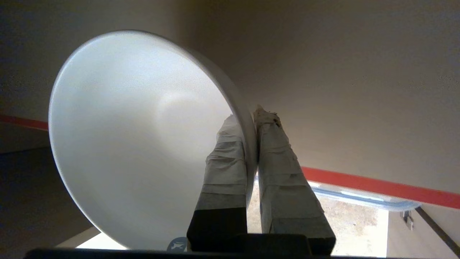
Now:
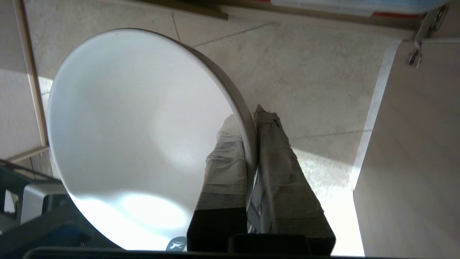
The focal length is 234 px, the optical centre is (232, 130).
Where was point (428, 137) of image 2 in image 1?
out of view
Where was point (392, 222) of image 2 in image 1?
out of view
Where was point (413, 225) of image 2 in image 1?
out of view
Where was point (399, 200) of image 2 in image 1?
out of view
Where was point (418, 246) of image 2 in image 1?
out of view
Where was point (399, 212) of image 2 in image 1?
out of view
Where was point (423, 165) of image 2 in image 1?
out of view
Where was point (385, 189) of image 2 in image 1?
out of view
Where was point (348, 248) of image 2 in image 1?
out of view
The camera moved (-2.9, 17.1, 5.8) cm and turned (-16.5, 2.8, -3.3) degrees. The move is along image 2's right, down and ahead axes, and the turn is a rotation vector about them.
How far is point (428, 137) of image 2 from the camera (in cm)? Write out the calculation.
Match in image 1: out of view, so can't triangulate
Depth by eye ≈ 31.3 cm
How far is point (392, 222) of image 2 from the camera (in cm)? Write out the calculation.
Match in image 1: out of view, so can't triangulate
Depth by eye ≈ 36.9 cm
